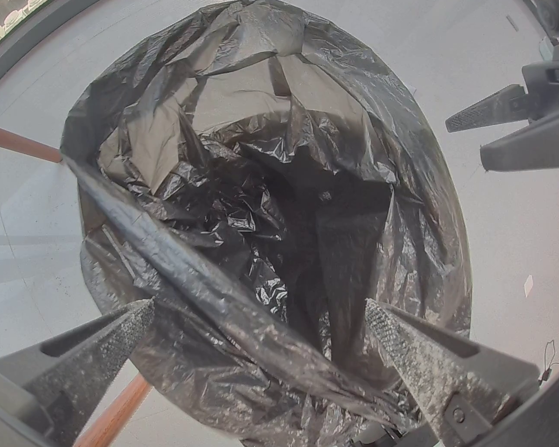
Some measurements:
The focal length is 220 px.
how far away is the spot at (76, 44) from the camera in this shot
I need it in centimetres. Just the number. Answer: 30
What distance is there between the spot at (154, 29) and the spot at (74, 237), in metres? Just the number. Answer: 0.48
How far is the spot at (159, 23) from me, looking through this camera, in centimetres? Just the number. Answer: 34
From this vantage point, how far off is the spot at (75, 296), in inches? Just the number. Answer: 12
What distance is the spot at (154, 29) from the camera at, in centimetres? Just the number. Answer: 34
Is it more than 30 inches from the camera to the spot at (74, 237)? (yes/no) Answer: No
